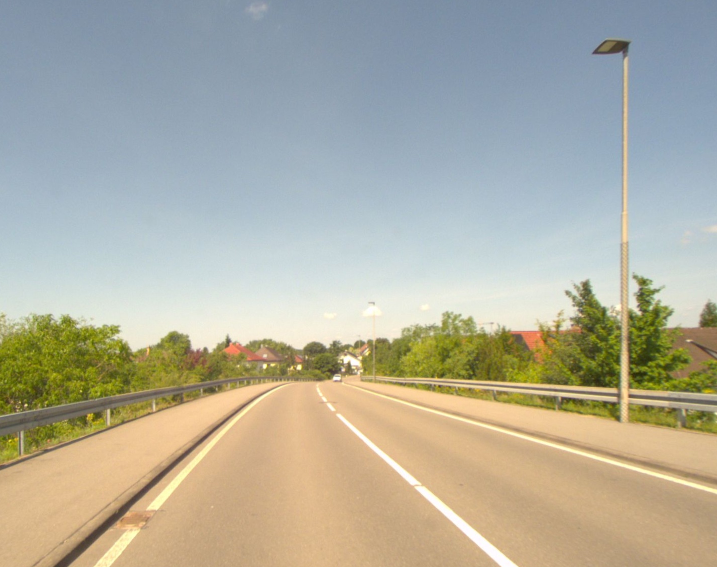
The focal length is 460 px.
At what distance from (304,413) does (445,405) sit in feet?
17.3

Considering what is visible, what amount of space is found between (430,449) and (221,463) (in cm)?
388

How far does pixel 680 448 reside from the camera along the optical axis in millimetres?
8269

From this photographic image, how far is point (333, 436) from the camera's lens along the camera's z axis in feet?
33.3

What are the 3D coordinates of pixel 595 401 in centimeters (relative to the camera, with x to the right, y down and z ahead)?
(552, 290, 1186)

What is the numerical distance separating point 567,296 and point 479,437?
23.7 ft

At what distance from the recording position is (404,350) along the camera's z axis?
124 feet

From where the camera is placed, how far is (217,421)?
40.1ft

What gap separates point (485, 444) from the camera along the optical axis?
9217 mm

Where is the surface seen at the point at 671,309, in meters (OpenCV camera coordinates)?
(8.56, 0.90, 14.79)

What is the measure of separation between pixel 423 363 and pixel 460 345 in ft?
11.7

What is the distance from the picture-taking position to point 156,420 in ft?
40.1

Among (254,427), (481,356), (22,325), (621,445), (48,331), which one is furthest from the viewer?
(481,356)

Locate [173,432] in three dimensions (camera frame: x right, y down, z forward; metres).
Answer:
(-4.46, 3.52, 10.09)

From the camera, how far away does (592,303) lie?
592 inches

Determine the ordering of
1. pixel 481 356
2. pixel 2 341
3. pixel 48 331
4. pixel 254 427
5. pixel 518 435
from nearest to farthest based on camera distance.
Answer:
1. pixel 518 435
2. pixel 254 427
3. pixel 48 331
4. pixel 2 341
5. pixel 481 356

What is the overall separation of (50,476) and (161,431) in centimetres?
467

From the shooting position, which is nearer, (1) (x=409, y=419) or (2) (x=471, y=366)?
(1) (x=409, y=419)

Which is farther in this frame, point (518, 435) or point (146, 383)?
point (146, 383)

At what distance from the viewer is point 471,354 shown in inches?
936

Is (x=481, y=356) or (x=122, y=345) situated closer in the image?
(x=122, y=345)

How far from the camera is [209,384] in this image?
75.7 feet

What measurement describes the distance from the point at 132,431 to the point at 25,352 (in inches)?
262
